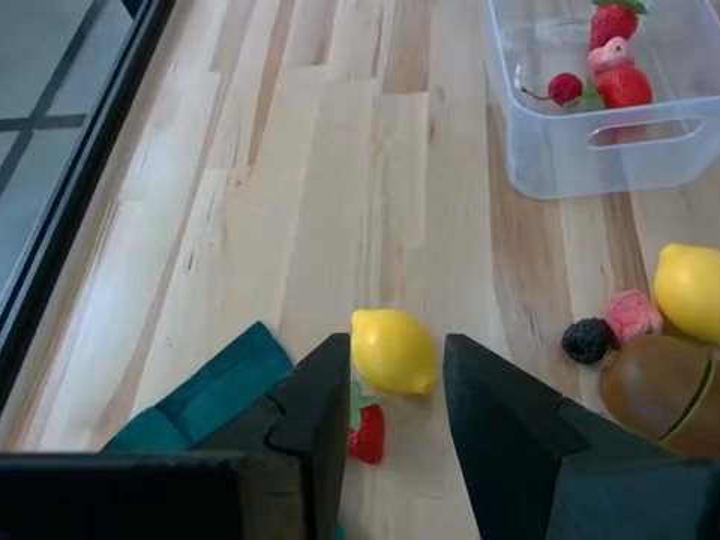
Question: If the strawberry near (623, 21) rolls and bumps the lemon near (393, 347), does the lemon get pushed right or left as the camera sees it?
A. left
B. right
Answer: A

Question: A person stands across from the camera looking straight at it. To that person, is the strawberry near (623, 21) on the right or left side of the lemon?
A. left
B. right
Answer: A

